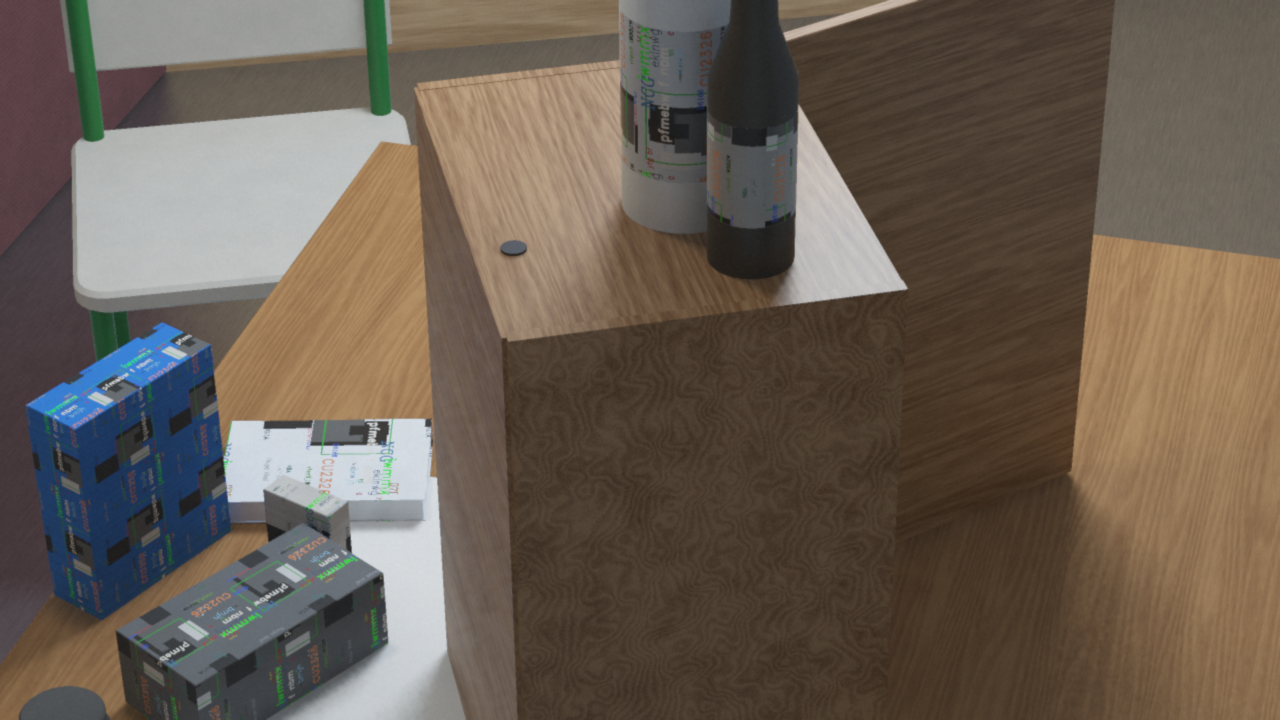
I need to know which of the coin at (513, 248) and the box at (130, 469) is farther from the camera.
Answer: box
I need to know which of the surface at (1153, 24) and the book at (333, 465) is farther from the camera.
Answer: surface at (1153, 24)
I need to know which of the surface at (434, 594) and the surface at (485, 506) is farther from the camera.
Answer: surface at (434, 594)
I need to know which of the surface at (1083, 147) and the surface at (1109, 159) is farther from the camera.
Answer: surface at (1109, 159)
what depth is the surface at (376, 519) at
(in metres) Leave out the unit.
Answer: 2.60
